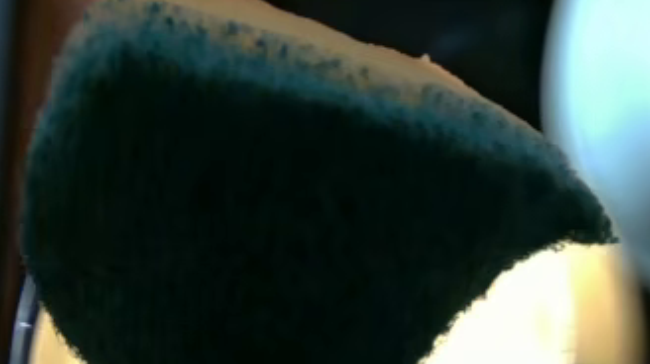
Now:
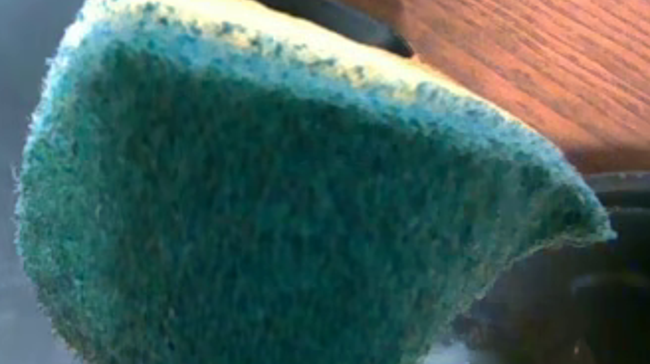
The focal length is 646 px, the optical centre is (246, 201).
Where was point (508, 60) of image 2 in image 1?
out of view
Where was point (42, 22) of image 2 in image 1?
out of view
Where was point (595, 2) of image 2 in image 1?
out of view
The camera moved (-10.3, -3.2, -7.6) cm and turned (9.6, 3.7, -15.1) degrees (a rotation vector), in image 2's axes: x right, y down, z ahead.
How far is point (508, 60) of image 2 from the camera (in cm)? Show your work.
In image 1: out of view, so can't triangulate
Estimated depth ≈ 28.4 cm
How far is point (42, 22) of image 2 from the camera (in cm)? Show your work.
In image 1: out of view, so can't triangulate
Estimated depth ≈ 25.5 cm
